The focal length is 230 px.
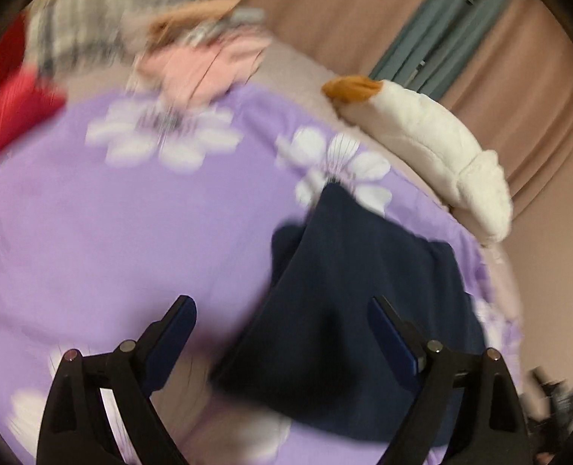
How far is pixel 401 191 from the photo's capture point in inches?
14.97

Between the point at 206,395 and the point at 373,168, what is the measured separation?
15.83 inches

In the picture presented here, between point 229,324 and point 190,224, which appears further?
point 190,224

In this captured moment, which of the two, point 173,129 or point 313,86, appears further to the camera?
point 313,86

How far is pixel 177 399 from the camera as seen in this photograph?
0.397ft

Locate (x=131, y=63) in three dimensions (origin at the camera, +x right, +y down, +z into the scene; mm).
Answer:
(-431, -475, 403)

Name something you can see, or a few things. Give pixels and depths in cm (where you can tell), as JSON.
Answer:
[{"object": "dark navy fleece garment", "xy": [363, 309]}, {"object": "purple bedspread", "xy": [134, 234], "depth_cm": 18.4}, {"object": "long white plush toy", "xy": [427, 147], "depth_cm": 39.3}]

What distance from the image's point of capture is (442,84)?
733 mm

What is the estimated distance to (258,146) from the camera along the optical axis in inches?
13.91

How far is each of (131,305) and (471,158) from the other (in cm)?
60.6

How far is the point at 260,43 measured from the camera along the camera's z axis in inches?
14.22

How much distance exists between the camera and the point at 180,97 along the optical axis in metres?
0.304

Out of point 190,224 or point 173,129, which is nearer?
point 190,224

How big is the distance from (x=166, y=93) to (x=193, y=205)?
0.795 feet

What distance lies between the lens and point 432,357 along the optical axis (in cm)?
6.3

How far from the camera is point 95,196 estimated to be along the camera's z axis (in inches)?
7.14

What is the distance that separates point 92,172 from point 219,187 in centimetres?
16.4

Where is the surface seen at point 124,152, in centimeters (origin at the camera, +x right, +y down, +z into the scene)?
(-20.7, -10.4, 23.1)
